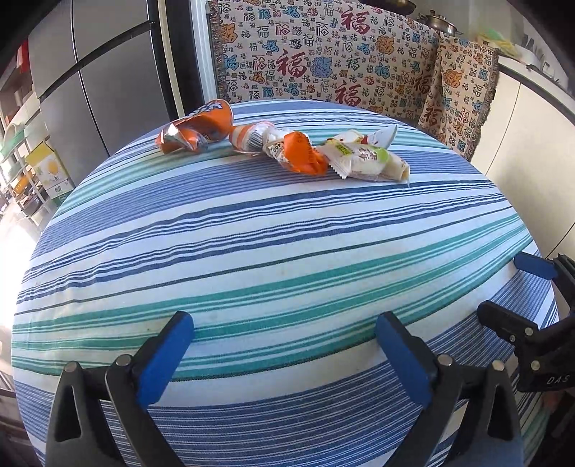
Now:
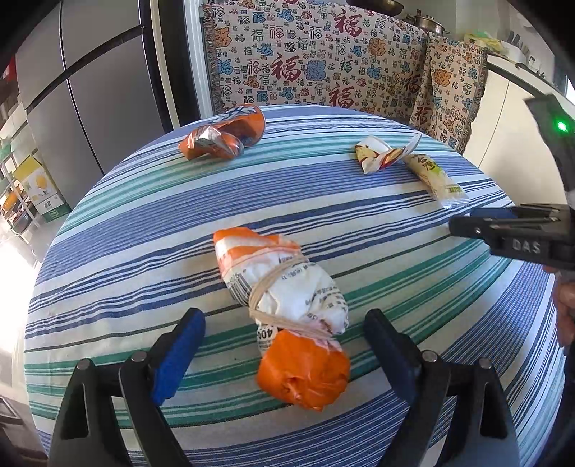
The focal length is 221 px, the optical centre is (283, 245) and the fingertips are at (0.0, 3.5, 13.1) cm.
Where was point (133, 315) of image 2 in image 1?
[90, 285]
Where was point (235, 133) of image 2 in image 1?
[202, 128]
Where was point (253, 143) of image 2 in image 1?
[222, 137]
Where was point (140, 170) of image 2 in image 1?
[124, 163]
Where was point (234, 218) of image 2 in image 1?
[181, 208]
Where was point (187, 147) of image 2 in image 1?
[161, 142]
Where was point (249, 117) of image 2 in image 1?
[212, 113]
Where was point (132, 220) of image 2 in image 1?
[107, 207]
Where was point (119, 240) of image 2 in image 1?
[94, 224]
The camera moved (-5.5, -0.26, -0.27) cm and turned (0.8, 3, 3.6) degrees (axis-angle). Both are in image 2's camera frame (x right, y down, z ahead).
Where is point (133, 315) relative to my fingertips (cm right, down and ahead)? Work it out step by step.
Match in image 1: (90, 285)
Lens distortion: too large to triangulate
Depth by eye ≈ 11.1 cm
Right of the camera ≈ -9.4 cm
Down from the camera ≈ 4.4 cm
Offset = (right, down, depth) − fingertips = (-9.4, 4.4, 11.1) − (0.0, 3.5, 13.1) = (-9.4, 0.9, -2.0) cm
Between the fingers? no
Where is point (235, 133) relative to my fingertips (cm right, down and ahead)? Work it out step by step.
Match in image 1: (202, 128)
Lens distortion: too large to triangulate
Depth by eye ≈ 18.6 cm
Right of the camera ≈ -4.5 cm
Down from the camera ≈ -10.6 cm
Offset = (right, down, depth) − fingertips = (-4.5, -10.6, 18.6) − (0.0, 3.5, 13.1) = (-4.5, -14.1, 5.5) cm
Between the fingers? no
